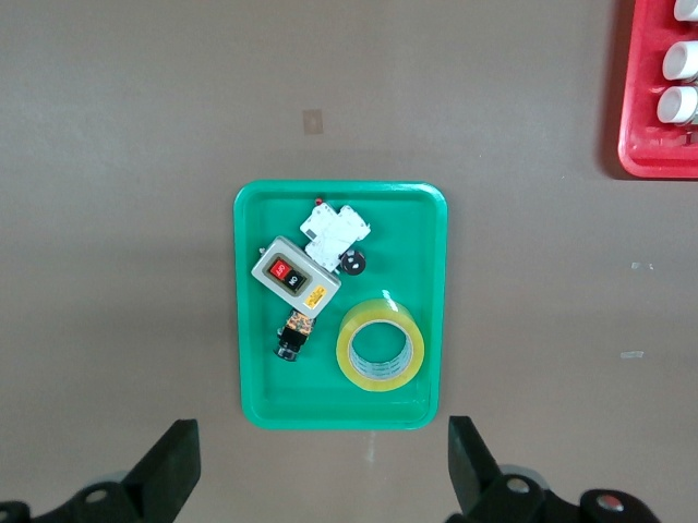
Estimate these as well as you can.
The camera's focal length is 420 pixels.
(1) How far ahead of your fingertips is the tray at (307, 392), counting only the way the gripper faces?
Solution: 41.7 cm forward.
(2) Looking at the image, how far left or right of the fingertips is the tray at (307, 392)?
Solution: About 5.4 cm to the left.
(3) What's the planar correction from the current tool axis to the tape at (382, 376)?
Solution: The gripper should go 4.8 cm to the right and 11.3 cm down.
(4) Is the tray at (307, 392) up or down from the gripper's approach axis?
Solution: For pointing at the tray at (307, 392), the required vertical shift in the gripper frame is down.
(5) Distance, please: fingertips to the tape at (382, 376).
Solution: I estimate 39.2 cm.
